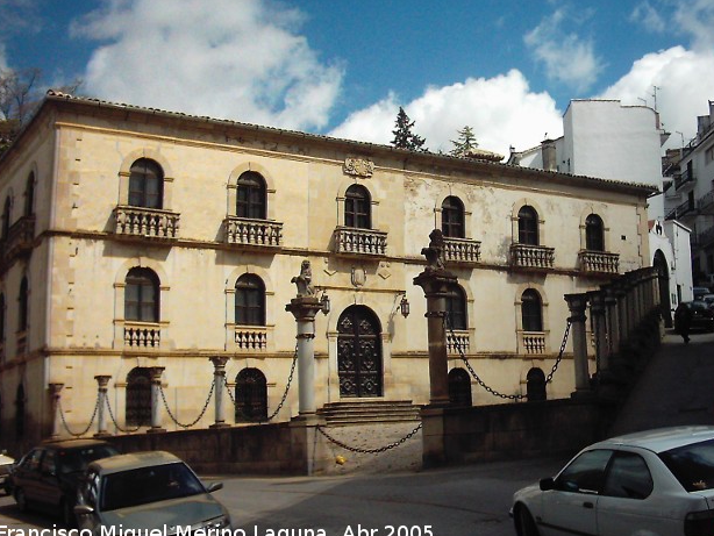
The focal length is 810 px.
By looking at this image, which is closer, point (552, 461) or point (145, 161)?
point (552, 461)

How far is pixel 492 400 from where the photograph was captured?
101 feet

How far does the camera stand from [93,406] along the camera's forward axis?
79.1 ft

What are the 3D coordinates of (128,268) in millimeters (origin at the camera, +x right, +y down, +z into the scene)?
(-7182, 0, 25449)

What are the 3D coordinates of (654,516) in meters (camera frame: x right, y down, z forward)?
(2.73, 2.29, 7.45)

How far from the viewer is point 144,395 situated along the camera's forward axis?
82.7 ft

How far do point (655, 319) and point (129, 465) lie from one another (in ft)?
58.9

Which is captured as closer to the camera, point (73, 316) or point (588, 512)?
point (588, 512)

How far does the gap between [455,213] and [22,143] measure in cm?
1617

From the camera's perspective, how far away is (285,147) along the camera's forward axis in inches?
1131

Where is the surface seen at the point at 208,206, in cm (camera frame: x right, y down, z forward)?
(-495, -206, 2707)

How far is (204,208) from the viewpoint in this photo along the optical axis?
88.4 feet

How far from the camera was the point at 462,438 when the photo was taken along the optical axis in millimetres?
17426

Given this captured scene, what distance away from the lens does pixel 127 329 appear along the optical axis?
987 inches

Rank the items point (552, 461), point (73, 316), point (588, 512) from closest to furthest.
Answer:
1. point (588, 512)
2. point (552, 461)
3. point (73, 316)

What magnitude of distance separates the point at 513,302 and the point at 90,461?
21119 millimetres

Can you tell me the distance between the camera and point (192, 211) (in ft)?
87.7

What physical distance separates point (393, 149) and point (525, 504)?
22.1 meters

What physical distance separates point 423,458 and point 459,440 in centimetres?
93

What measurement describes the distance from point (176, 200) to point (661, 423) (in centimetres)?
1670

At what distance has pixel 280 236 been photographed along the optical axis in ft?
91.6

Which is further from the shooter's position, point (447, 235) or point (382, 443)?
point (447, 235)

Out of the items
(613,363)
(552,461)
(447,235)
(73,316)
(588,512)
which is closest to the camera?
(588,512)
